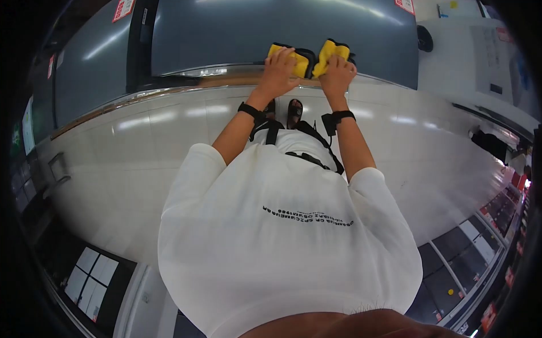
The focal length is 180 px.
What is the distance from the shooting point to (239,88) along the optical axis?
4.391ft

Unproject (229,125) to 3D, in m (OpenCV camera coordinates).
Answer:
(-0.102, -0.106, 0.409)

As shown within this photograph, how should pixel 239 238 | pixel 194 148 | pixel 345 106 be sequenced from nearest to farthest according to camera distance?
pixel 239 238, pixel 194 148, pixel 345 106

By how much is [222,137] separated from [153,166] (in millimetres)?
1535

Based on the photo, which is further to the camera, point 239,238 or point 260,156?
point 260,156

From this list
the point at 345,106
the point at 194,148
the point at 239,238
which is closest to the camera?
the point at 239,238

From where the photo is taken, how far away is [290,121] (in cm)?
139.6

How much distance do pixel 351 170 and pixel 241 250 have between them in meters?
0.320

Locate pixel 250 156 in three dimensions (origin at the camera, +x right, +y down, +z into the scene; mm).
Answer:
(-42, -25, 359)

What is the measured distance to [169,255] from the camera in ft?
0.522

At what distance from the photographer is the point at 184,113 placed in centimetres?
132.2

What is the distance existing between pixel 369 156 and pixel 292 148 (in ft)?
0.673

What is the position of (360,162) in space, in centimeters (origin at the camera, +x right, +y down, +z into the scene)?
(21.2, -1.6, 37.8)

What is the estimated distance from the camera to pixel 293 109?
1.333 metres

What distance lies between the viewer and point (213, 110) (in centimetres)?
134.3

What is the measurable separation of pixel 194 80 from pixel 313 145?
108.0cm

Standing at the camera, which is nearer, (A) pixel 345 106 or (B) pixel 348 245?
(B) pixel 348 245

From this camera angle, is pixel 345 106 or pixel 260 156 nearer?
pixel 260 156

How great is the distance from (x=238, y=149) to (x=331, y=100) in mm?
296

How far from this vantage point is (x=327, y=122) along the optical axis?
497 mm

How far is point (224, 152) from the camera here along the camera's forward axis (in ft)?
1.280

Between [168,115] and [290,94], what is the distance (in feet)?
3.558

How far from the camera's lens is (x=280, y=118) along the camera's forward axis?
1.359 meters
